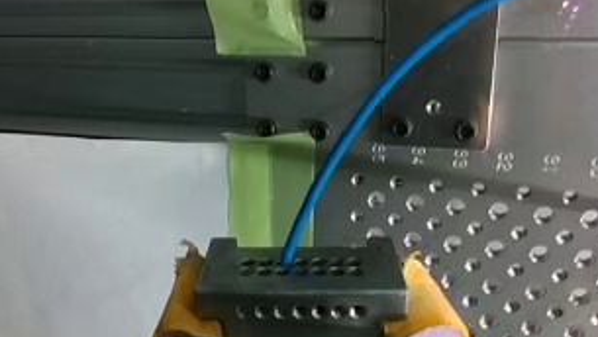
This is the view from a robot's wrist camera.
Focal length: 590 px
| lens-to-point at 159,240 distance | 36.0 centimetres. |
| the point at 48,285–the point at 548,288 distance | 31.7 centimetres. |
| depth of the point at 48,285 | 40.3 centimetres. |
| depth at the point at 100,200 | 36.8 centimetres. |
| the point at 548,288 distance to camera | 28.9 centimetres. |
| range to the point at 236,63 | 32.0 centimetres. |
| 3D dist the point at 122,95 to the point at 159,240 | 9.0 centimetres. |
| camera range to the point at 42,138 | 37.0 centimetres. |
